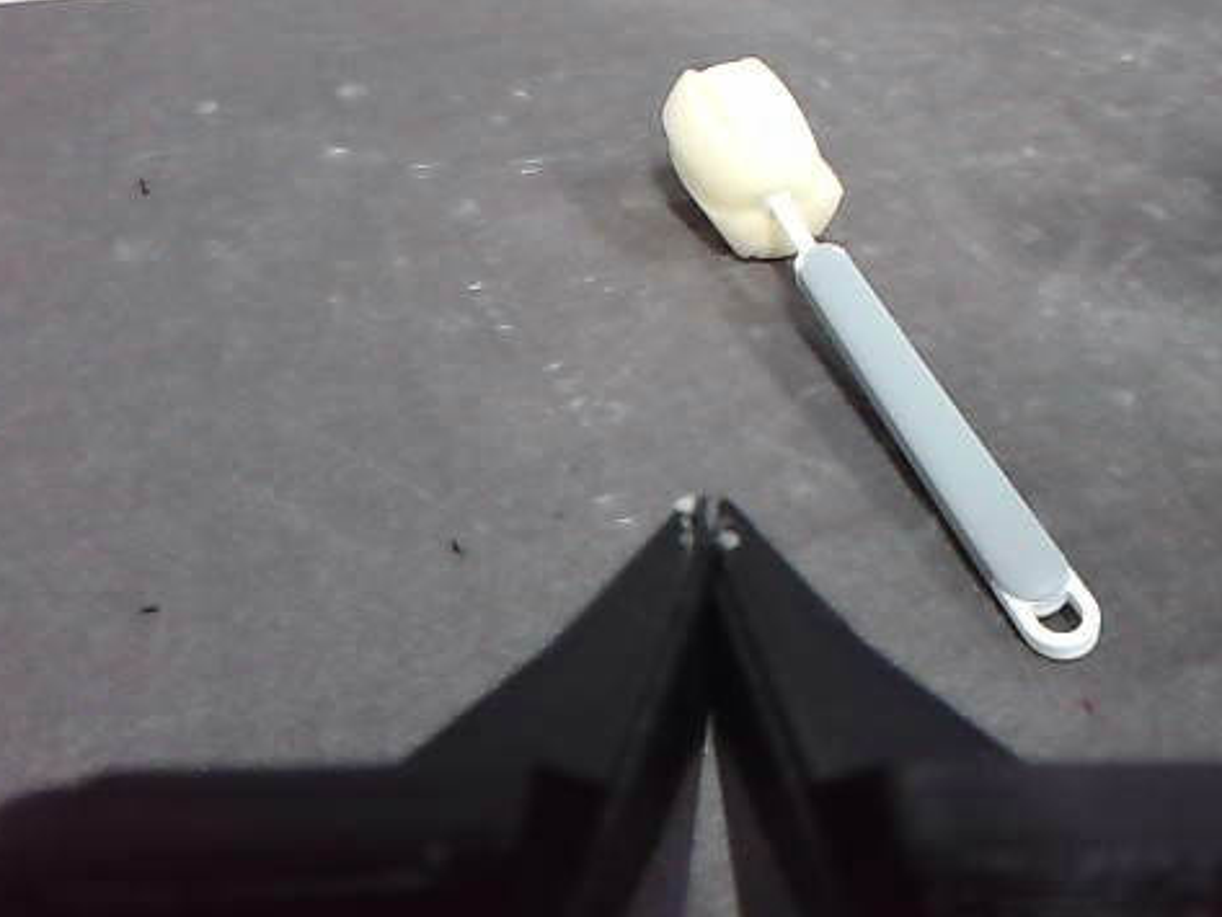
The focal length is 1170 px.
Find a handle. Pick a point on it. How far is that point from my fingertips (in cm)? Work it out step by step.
Where the fingertips would meet: pixel (705, 541), depth ≈ 13.3 cm
Handle: pixel (1034, 585), depth ≈ 28.6 cm
Forward = object depth - fingertip depth = 28.6 - 13.3 = 15.3 cm
Right of the fingertips ≈ 8.0 cm
Down from the fingertips ≈ 4.2 cm
Straight-line distance = sqrt(forward^2 + right^2 + down^2) = sqrt(15.3^2 + 8.0^2 + 4.2^2) = 17.8 cm
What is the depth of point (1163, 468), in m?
0.343
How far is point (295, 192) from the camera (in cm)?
47.8
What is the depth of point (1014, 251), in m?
0.456
